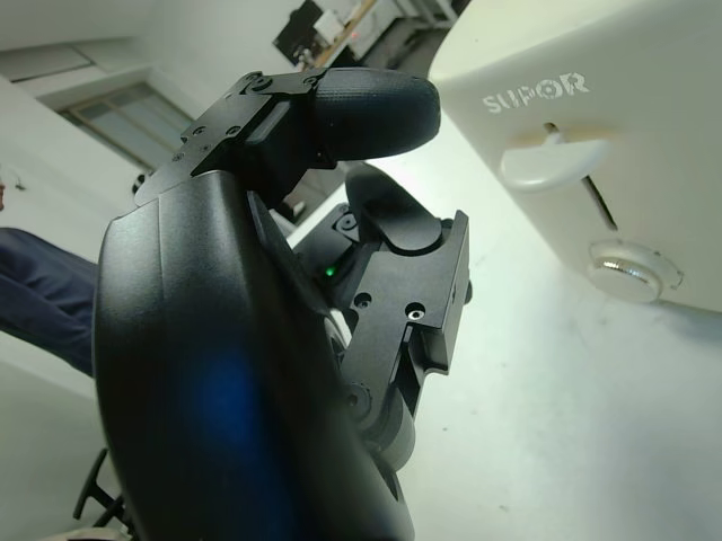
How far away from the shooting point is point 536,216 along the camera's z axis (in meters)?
0.181

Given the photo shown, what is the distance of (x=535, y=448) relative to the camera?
18.8 centimetres

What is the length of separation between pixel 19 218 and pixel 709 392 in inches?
95.18

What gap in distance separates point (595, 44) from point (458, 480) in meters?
0.233

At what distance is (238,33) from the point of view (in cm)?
316.2

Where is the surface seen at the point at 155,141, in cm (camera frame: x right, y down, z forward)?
(-174.6, -106.4, 296.5)

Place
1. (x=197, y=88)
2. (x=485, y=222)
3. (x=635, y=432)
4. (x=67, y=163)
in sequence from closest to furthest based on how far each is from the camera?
(x=635, y=432)
(x=485, y=222)
(x=67, y=163)
(x=197, y=88)

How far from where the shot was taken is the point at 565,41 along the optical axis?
0.092 meters

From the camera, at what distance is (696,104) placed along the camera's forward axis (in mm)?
85

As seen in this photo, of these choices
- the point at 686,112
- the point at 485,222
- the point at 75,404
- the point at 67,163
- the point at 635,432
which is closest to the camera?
the point at 686,112

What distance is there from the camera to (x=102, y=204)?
6.667 ft

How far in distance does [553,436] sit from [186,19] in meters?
4.157

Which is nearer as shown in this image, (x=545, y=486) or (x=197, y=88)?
(x=545, y=486)

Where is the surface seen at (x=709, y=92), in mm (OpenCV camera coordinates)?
(90, -43, 81)

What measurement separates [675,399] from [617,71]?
0.504ft

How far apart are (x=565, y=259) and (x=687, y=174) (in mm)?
104

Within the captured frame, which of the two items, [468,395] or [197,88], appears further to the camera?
[197,88]

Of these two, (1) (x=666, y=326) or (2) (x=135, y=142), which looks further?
(2) (x=135, y=142)

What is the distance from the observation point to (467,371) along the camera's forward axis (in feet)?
0.827

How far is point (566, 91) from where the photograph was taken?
10.3cm

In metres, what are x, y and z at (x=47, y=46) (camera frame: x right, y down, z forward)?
(-2.361, -1.668, 2.511)

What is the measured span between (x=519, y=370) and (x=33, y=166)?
258.6 centimetres

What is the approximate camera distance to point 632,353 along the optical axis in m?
0.176
